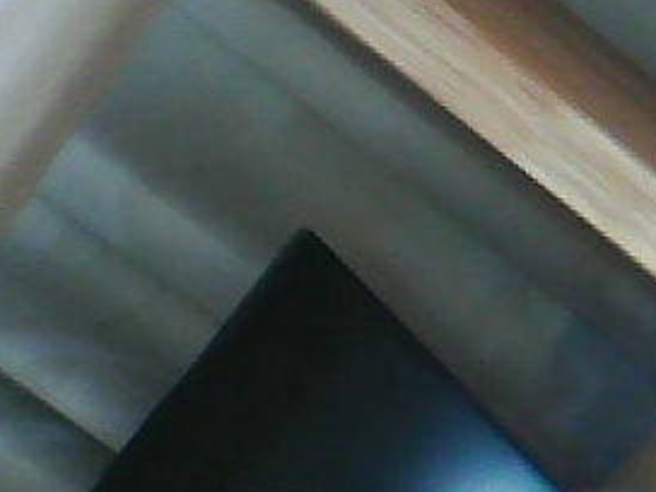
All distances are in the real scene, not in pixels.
Between the spot at (372, 90) and the spot at (54, 264), the distance is 22.2 cm.
The distance from the camera to the spot at (143, 367) is 74.0 cm.
Measured from the camera, the spot at (54, 264) is 74.6 cm away.
In this image, the depth of the spot at (116, 278) is roughly 73.9 cm.
In camera coordinates, the spot at (372, 90) has a depth of 69.4 cm.
The distance separating the spot at (116, 278) and the spot at (541, 464) is roughly 28.3 cm.
